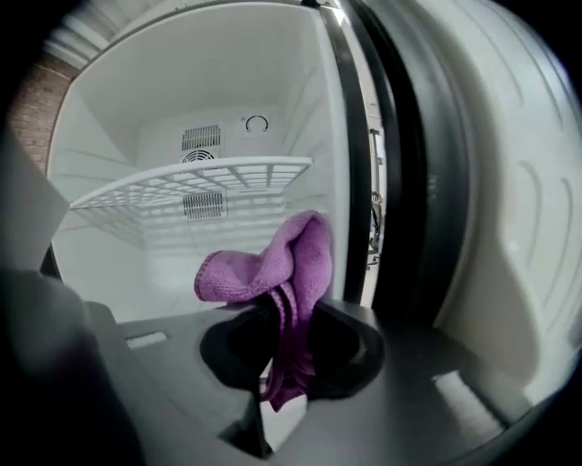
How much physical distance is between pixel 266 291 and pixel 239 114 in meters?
0.30

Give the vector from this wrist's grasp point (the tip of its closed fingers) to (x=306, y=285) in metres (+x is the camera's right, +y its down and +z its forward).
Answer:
(0.014, -0.016, -0.020)

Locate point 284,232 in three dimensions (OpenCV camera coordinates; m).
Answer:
(-0.007, 0.002, 0.090)

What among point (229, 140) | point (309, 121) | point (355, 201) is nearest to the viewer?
point (355, 201)

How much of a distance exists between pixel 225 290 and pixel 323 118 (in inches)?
5.04

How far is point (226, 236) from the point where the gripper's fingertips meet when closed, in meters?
0.21

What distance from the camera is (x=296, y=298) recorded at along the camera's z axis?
0.289 ft

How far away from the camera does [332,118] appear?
0.07 m

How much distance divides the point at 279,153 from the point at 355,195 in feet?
0.68

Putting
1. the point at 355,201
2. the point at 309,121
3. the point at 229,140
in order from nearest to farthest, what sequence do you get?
the point at 355,201
the point at 309,121
the point at 229,140

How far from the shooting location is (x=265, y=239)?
281 mm

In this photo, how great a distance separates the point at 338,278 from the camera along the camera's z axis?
8.4 centimetres

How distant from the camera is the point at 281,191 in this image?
0.27 meters

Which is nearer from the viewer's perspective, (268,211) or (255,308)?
(255,308)

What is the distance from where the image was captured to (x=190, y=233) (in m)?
0.25

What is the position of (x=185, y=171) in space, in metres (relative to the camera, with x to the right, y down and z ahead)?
(-0.101, -0.054, 0.102)

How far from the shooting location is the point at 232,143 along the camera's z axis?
0.708 ft

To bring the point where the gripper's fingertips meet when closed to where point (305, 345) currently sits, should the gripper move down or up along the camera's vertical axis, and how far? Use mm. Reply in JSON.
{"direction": "down", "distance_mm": 37}

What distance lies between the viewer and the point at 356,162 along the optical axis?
0.07m

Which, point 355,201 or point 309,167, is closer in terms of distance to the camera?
point 355,201

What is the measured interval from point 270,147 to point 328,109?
0.619 feet

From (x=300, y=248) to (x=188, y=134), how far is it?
0.31m

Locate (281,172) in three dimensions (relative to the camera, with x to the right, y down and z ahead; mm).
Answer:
(-14, -59, 134)

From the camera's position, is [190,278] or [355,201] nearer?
[355,201]

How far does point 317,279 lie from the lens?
0.286ft

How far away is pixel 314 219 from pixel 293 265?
3.4cm

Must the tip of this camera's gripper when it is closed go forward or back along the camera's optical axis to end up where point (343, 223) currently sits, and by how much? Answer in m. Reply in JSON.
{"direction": "back", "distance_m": 0.029}
